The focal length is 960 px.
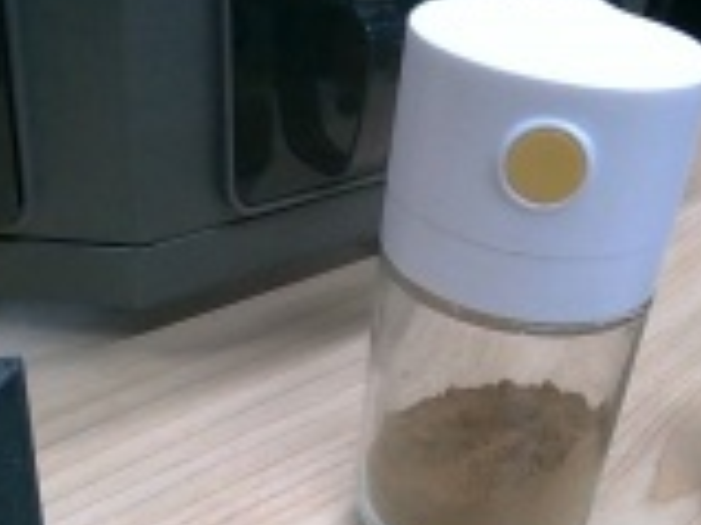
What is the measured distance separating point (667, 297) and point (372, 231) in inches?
4.76

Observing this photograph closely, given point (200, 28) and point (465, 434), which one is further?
point (200, 28)

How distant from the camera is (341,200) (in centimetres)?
33.6

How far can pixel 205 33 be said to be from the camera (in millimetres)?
275

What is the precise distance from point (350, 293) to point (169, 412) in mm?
96

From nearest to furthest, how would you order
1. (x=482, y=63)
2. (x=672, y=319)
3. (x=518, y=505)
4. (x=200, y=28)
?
(x=482, y=63)
(x=518, y=505)
(x=200, y=28)
(x=672, y=319)

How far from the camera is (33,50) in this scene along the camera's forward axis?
262mm

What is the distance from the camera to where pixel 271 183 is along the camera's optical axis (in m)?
0.308

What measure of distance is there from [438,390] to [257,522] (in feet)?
0.226

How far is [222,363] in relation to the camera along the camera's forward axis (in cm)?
30.4

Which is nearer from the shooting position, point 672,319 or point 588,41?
point 588,41

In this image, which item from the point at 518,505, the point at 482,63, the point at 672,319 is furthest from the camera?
the point at 672,319

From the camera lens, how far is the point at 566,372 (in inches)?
7.76

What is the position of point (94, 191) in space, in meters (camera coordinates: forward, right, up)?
(0.280, -0.073, 0.020)

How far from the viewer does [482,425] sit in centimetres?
20.2

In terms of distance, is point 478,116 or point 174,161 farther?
point 174,161

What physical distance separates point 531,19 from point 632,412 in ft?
0.497

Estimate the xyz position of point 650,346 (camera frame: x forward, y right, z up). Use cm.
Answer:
(34.0, 10.8, -3.0)

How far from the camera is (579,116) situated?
0.556 ft

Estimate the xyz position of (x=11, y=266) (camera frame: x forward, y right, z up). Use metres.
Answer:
(0.292, -0.102, -0.002)

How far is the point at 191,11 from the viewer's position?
27.0 cm

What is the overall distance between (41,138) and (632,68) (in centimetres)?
16.8
